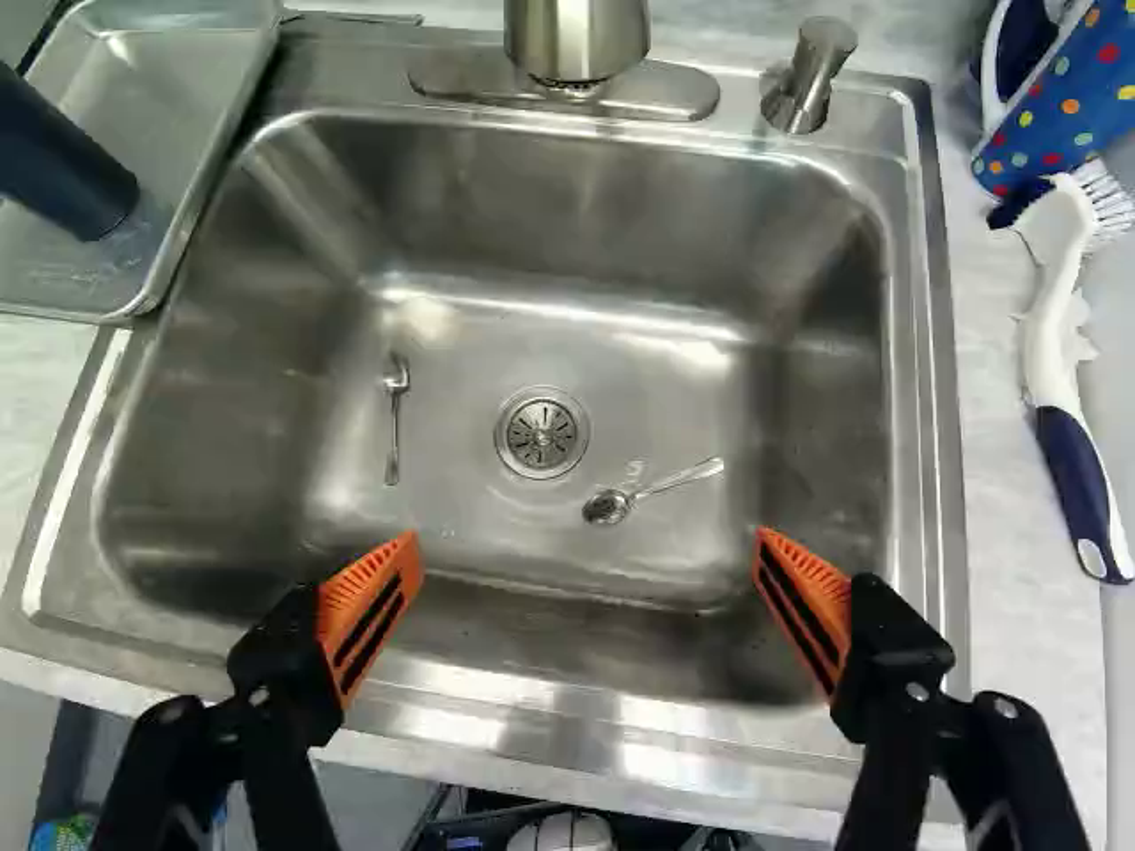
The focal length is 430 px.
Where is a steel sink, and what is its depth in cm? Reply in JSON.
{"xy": [515, 339], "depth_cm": 52.7}
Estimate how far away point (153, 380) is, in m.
0.319
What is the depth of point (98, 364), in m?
0.308
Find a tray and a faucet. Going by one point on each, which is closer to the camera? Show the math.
Tray: at (192, 105), depth ≈ 35.7 cm
Faucet: at (577, 38), depth ≈ 13.8 cm
Depths: 13.8 < 35.7
Closer: faucet
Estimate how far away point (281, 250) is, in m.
0.403
